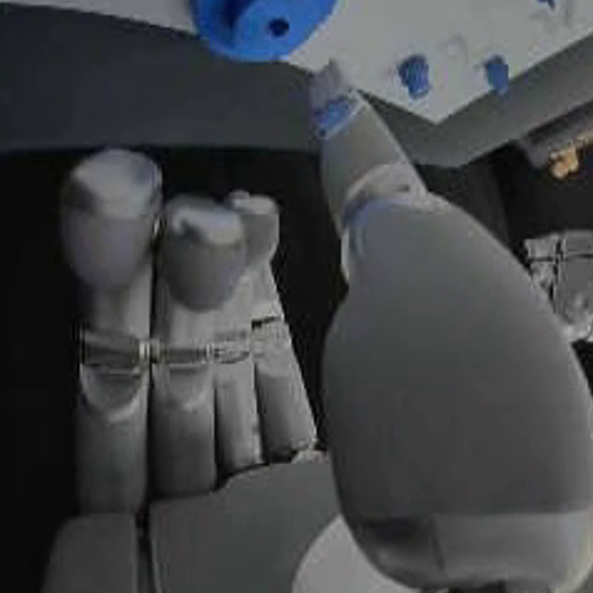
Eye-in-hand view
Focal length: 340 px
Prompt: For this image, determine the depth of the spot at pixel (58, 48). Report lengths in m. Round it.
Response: Depth: 0.11 m.

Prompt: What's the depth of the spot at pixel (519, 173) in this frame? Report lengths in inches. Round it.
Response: 87 in.

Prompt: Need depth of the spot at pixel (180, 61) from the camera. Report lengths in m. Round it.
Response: The spot at pixel (180, 61) sits about 0.15 m away.

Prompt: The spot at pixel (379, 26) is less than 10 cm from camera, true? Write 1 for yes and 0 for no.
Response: 0

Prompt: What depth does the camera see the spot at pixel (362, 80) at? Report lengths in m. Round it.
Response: Looks like 0.22 m.

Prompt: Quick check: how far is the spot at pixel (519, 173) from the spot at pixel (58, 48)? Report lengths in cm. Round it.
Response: I'd say 290 cm.

